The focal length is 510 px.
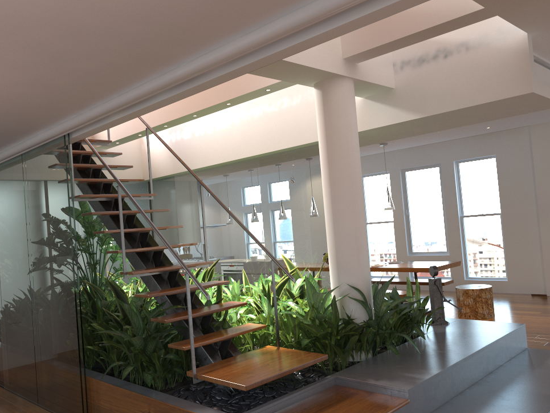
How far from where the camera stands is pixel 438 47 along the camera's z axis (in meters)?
4.24

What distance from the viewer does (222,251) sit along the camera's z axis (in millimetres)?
6499

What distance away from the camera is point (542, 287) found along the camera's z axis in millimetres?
8131

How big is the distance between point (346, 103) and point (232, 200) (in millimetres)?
2666

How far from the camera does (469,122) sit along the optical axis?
480 cm

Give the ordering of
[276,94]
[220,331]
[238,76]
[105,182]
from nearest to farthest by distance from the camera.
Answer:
[238,76], [220,331], [105,182], [276,94]

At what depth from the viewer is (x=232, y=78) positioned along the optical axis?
9.12 ft

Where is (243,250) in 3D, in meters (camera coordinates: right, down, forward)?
(-0.39, 0.54, 6.21)

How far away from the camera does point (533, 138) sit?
805 centimetres

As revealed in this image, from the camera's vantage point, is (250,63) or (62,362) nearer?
(250,63)

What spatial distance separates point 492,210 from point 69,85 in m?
7.69

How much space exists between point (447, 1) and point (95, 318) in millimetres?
4100

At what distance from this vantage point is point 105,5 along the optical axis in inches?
76.7

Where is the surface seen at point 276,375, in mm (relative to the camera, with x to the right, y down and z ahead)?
(10, 1039, 3114)

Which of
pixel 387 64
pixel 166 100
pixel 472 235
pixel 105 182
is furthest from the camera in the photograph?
pixel 472 235

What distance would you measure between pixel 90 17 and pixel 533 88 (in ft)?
10.3

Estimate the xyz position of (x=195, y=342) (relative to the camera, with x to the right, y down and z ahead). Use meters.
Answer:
(-0.55, 0.94, 3.47)

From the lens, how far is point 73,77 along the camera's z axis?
9.07 feet

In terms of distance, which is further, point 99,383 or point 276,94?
point 276,94

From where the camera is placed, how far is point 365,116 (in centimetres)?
475

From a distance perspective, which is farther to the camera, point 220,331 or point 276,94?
point 276,94

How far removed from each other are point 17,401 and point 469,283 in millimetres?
7241

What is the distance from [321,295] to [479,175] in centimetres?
614
